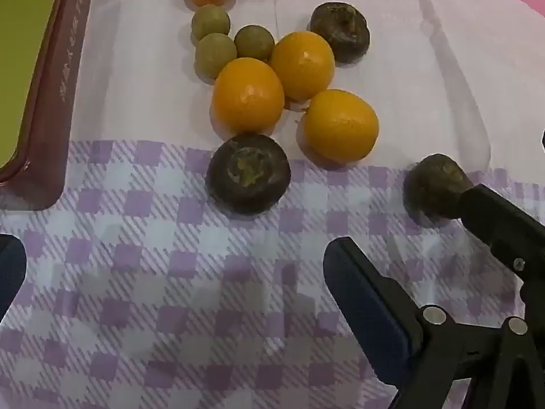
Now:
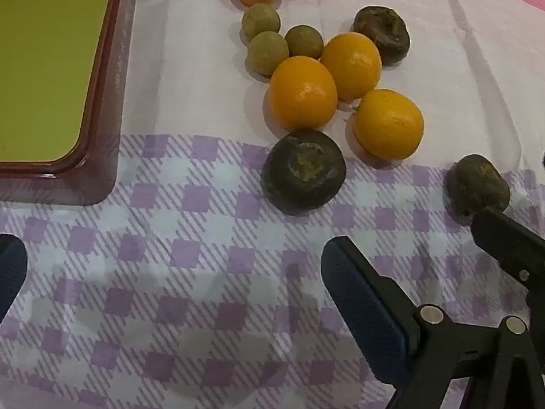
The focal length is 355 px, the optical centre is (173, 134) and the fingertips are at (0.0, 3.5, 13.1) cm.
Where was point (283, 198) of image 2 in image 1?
[224, 203]
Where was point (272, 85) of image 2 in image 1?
[216, 88]
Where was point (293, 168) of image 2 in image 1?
[233, 173]
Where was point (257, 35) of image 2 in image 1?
[204, 37]
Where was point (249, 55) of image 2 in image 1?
[197, 58]
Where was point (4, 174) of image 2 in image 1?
out of view
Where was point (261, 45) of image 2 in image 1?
[207, 48]
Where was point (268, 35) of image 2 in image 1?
[214, 38]
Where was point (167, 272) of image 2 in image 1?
[110, 275]
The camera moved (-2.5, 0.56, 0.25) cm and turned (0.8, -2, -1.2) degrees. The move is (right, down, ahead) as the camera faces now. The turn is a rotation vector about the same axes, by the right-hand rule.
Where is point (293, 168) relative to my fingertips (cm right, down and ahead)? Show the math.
In image 1: (233, 173)
Lens distortion: too large to triangulate
Estimated depth ≈ 17.4 cm
Right of the camera ≈ 6.2 cm
Down from the camera ≈ 1.8 cm
Offset = (right, down, depth) − fingertips = (6.2, 1.8, 17.4) − (0.0, 3.5, 13.1) = (6.2, -1.7, 4.3) cm
Would closing now pinch that exact spot? no
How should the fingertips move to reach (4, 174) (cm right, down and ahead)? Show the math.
In image 1: out of view, so can't triangulate
Estimated depth ≈ 15.3 cm
Right of the camera ≈ -7.9 cm
Down from the camera ≈ 1.9 cm
Offset = (right, down, depth) − fingertips = (-7.9, 1.9, 15.3) − (0.0, 3.5, 13.1) = (-7.9, -1.6, 2.2) cm
Would closing now pinch that exact spot? no
